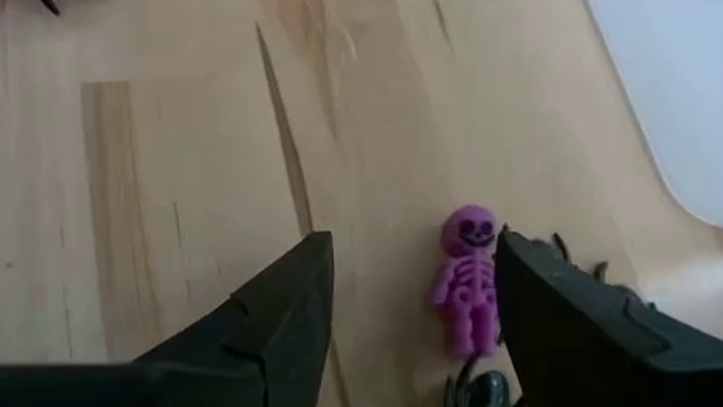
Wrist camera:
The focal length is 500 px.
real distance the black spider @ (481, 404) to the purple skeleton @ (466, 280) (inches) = 1.1
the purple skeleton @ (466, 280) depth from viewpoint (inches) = 4.6
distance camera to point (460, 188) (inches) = 5.2
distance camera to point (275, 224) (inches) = 4.7
